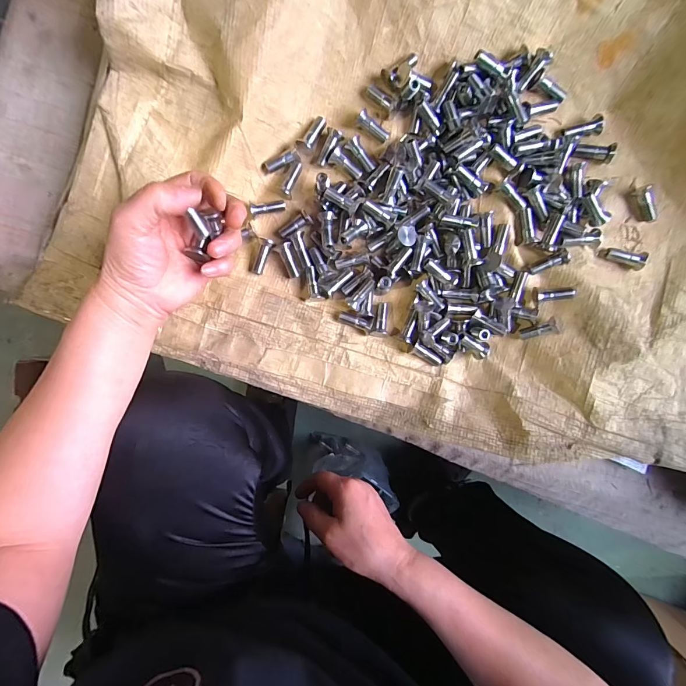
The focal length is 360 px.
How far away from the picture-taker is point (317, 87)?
35.6 centimetres

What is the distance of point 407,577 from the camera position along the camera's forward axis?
28.9cm

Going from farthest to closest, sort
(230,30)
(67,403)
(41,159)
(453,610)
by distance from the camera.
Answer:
(41,159) → (230,30) → (453,610) → (67,403)

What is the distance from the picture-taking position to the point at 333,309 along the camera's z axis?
14.71 inches

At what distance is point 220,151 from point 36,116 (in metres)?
0.202

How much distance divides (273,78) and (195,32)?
7.7 centimetres

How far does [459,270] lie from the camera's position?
358mm

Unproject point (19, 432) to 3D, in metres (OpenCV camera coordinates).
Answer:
(-0.213, 0.059, 0.238)

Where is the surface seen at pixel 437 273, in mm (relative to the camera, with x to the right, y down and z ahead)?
(93, -68, 356)

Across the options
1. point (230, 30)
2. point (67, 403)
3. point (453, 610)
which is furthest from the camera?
point (230, 30)

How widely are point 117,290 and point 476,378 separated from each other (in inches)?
12.88

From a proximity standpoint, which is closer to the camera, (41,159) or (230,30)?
(230,30)

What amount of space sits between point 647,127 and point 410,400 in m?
0.357

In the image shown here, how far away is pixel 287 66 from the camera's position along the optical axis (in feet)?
1.091

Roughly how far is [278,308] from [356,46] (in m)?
0.264

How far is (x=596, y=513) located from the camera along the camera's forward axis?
41.5cm

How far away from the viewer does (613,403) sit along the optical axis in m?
0.337

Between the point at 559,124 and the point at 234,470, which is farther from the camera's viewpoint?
the point at 559,124

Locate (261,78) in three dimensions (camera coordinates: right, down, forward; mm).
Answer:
(-72, -235, 321)

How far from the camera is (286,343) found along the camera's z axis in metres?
0.362

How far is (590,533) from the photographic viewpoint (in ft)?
2.282

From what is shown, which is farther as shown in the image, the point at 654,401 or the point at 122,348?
the point at 654,401

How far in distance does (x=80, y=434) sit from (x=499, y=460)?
386mm
